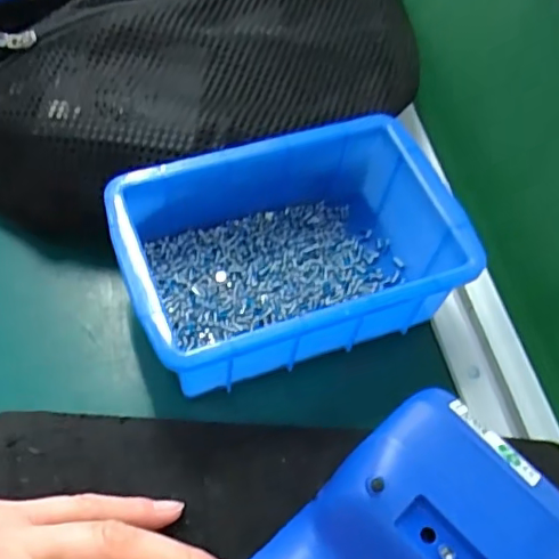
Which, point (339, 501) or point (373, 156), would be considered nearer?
point (339, 501)

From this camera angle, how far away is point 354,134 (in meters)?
0.317

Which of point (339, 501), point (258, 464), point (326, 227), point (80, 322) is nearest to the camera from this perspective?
point (339, 501)

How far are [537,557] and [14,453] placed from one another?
0.201 metres

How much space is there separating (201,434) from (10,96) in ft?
0.601

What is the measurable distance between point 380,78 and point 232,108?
3.63 inches

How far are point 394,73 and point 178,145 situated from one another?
0.446 feet

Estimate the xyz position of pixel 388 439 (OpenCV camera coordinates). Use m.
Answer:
(0.039, 0.057, 0.227)

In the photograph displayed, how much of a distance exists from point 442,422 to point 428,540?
0.137 ft

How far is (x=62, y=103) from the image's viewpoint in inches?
11.95

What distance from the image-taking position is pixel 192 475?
0.260m

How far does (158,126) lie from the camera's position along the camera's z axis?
0.988 feet

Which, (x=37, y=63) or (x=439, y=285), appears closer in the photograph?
(x=439, y=285)

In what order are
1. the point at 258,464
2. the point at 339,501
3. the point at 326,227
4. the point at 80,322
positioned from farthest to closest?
the point at 326,227
the point at 80,322
the point at 258,464
the point at 339,501

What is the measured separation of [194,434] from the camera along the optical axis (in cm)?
26.9

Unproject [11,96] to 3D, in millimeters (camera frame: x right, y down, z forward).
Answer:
(-127, -87, 309)

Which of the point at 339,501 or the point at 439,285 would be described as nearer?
the point at 339,501

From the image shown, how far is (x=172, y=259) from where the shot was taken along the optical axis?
31.6 cm

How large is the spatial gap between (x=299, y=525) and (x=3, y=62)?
257 mm

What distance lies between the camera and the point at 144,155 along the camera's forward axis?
11.75 inches

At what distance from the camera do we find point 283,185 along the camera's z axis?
327mm

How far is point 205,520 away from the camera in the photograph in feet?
0.817

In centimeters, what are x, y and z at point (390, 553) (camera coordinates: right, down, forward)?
(3.7, 9.2, 21.2)
